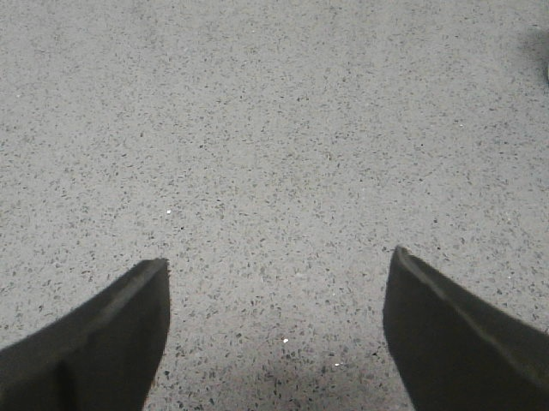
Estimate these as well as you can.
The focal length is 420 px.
How much greater is the camera distance to the surface at x=128, y=70 than to the surface at x=133, y=187?
Answer: 70 millimetres.
Figure out whether the surface at x=449, y=211 or the surface at x=40, y=51 is nearer the camera.
Answer: The surface at x=449, y=211.
How far away from the viewer does the surface at x=342, y=248 sit?
Answer: 267 millimetres.
